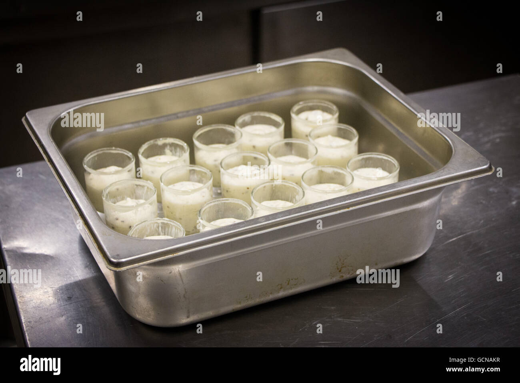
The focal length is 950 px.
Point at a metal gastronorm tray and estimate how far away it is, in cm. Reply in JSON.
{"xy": [277, 234], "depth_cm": 68.0}
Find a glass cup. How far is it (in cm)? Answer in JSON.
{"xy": [185, 194], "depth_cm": 76.8}
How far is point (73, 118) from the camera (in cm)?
81.4
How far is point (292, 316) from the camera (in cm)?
72.0
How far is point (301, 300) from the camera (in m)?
0.733
